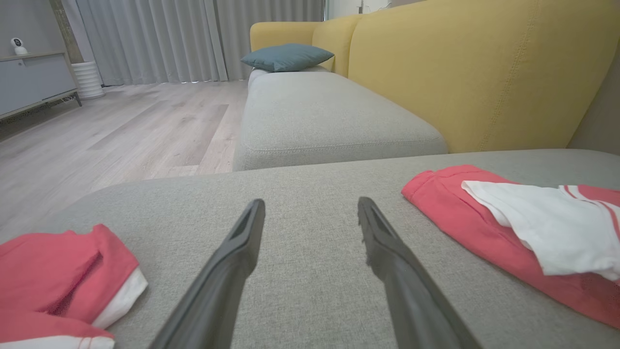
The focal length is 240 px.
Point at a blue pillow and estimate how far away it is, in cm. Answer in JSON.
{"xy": [286, 55], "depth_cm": 151.1}
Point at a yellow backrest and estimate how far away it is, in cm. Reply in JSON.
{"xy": [484, 72], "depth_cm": 54.0}
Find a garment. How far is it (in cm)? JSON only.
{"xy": [506, 231], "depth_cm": 20.5}
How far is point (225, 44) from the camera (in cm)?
315.4
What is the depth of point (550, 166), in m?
0.374
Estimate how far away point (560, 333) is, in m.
0.158
